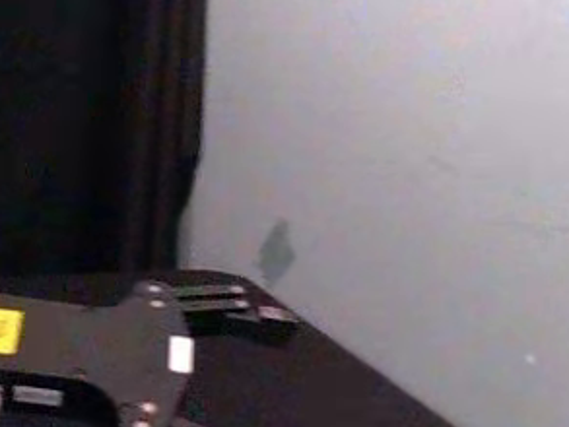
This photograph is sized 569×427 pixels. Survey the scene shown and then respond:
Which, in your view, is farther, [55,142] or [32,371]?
[55,142]

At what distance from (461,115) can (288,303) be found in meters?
0.289

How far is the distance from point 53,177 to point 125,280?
0.182 meters

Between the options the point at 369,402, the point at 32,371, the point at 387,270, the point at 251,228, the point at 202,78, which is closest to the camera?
the point at 32,371

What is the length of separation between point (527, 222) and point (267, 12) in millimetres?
397

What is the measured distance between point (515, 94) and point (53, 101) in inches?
21.19

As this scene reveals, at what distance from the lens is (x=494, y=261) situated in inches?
21.57

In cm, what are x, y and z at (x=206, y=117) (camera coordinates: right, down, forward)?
(-9.5, -11.5, 93.2)

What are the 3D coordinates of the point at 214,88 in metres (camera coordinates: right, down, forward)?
(-0.083, -0.146, 0.909)

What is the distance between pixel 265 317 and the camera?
13.90 inches

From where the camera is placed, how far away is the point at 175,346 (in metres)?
0.316

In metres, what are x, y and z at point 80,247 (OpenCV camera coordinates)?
(-0.250, 0.042, 0.926)

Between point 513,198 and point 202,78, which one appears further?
point 202,78

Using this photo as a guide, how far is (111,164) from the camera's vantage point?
92.3cm

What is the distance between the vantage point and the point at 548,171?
0.508 meters

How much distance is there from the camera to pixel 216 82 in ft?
2.965

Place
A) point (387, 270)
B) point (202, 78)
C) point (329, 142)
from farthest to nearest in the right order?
point (202, 78)
point (329, 142)
point (387, 270)

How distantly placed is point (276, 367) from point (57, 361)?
13.87 inches

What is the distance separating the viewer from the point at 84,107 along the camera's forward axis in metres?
0.891

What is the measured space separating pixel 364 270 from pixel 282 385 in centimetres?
13.5

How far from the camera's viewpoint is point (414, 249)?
0.618 m

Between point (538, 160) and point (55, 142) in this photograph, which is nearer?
point (538, 160)

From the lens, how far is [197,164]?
954 mm
